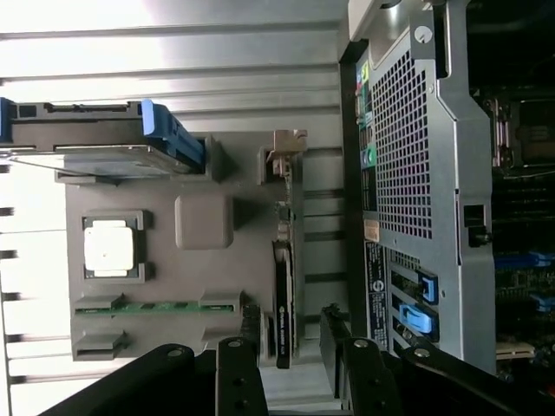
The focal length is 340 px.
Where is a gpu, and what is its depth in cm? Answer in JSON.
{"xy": [284, 299], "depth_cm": 24.5}
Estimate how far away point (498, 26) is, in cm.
30.1
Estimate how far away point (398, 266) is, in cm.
29.0
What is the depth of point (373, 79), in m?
0.263
